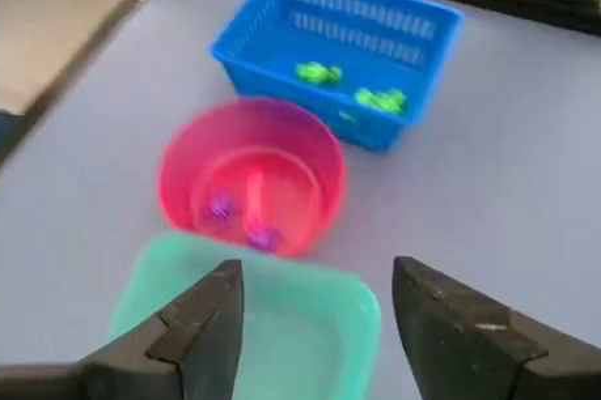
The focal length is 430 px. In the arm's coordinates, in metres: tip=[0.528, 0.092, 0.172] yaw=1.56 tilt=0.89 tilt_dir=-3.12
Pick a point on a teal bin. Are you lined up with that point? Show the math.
Teal bin: pixel (312, 322)
Going straight down, the gripper lands at: (305, 385)
Gap right in the image ~ 0.005 m
Gap up in the image ~ 0.037 m
Image right, in the arm's axes = (cos(yaw), sin(yaw)) = (cos(1.56), sin(1.56)) = (0.011, 1.000)
Image up, in the arm's axes = (-sin(yaw), cos(yaw)) = (-1.000, 0.011)
Move = gap right * image right + gap up * image up = 0.005 * (0.011, 1.000) + 0.037 * (-1.000, 0.011) = (-0.037, 0.005) m
New position = tip + move = (0.528, 0.092) + (-0.037, 0.005) = (0.491, 0.097) m
Distance to move = sqrt((-0.037)**2 + 0.005**2) = 0.037 m
Lined up (within 0.02 m)? 0.037 >= 0.02, so no
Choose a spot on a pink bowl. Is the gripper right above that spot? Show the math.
Pink bowl: pixel (252, 167)
Going straight down, the gripper lands at: (305, 385)
Gap right in the image ~ -0.036 m
Gap up in the image ~ 0.151 m
Image right, in the arm's axes = (cos(yaw), sin(yaw)) = (cos(1.56), sin(1.56)) = (0.011, 1.000)
Image up, in the arm's axes = (-sin(yaw), cos(yaw)) = (-1.000, 0.011)
Move = gap right * image right + gap up * image up = -0.036 * (0.011, 1.000) + 0.151 * (-1.000, 0.011) = (-0.151, -0.034) m
New position = tip + move = (0.528, 0.092) + (-0.151, -0.034) = (0.377, 0.058) m
Distance to move = sqrt((-0.151)**2 + (-0.034)**2) = 0.155 m
Lined up (within 0.02 m)? 0.155 >= 0.02, so no
